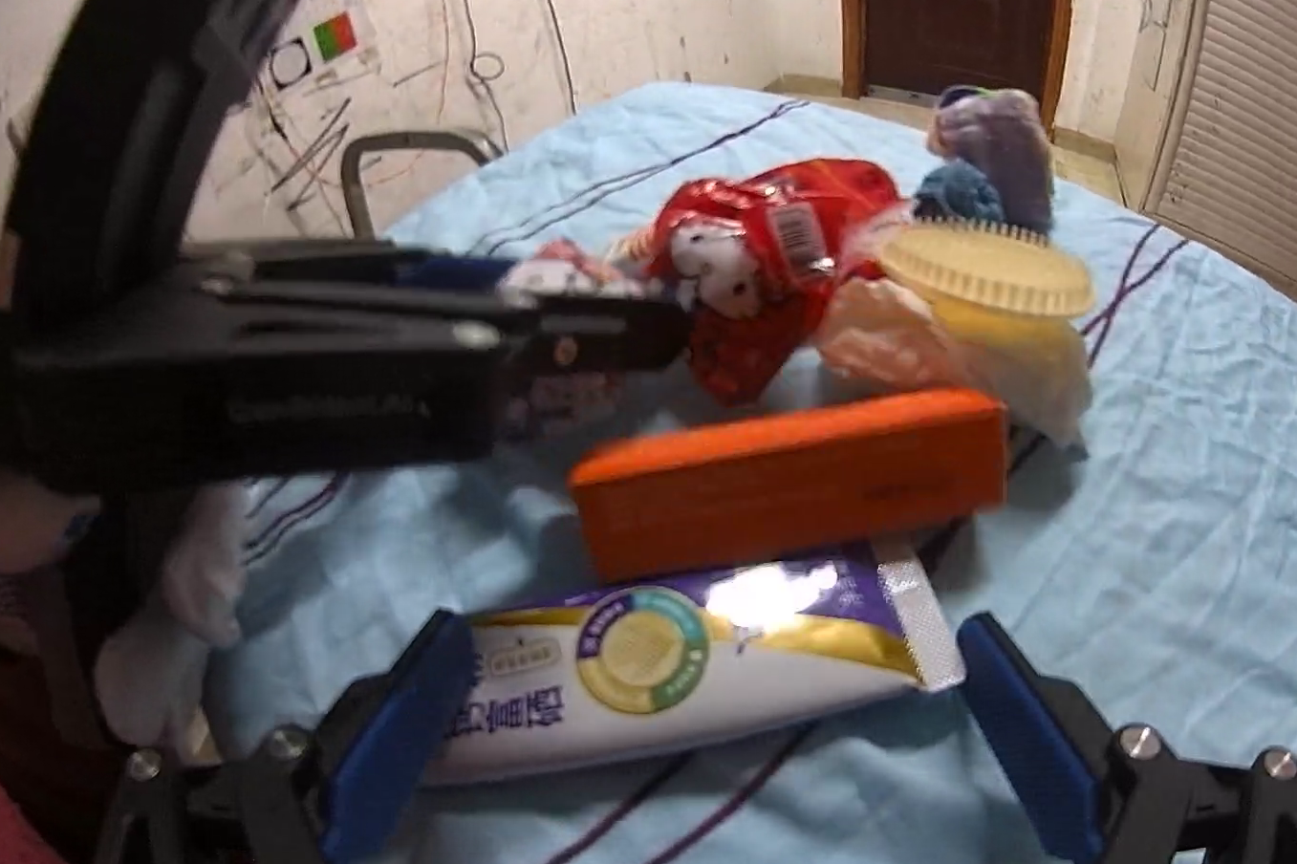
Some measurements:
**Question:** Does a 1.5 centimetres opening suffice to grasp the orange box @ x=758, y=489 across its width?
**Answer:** no

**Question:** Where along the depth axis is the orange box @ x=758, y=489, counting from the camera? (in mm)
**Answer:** 118 millimetres

